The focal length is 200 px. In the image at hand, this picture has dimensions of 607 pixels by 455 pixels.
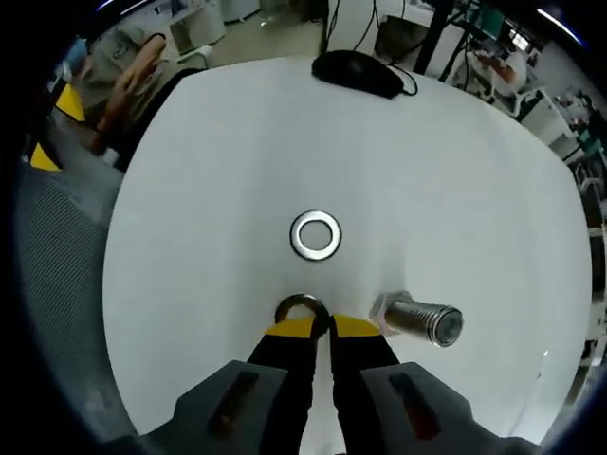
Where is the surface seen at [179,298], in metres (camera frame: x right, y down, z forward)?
(-0.108, 0.057, 0.123)

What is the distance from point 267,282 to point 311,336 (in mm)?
59

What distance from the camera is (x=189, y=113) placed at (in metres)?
0.18

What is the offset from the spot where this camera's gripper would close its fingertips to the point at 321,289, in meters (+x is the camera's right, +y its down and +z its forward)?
(-0.009, -0.013, 0.003)

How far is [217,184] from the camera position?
15.2 centimetres

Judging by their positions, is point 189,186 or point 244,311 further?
point 189,186

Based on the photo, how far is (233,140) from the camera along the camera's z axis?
16.6cm

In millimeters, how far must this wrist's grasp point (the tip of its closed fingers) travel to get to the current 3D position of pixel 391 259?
54

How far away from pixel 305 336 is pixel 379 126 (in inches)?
7.49

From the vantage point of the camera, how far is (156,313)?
117mm

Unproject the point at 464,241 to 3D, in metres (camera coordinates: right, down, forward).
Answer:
(0.131, 0.013, 0.144)

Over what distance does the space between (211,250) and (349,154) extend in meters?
0.14

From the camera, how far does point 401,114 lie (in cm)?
18.5

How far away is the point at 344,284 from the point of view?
13.2 cm

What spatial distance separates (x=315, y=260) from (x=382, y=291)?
0.174ft

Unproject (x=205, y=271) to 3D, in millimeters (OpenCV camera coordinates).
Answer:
(-84, 34, 131)

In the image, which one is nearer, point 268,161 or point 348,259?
point 348,259

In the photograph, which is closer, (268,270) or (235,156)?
(268,270)

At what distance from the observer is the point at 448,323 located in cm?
6.2

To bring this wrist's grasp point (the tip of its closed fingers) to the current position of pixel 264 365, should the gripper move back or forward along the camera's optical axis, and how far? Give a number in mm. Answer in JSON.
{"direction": "back", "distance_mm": 70}

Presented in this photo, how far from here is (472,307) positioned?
0.13 meters

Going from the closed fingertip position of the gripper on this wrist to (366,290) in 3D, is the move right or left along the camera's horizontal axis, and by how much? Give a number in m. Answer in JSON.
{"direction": "right", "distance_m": 0.023}

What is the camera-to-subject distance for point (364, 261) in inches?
5.42

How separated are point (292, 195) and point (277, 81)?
0.535 feet

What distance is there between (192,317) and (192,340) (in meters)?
0.02
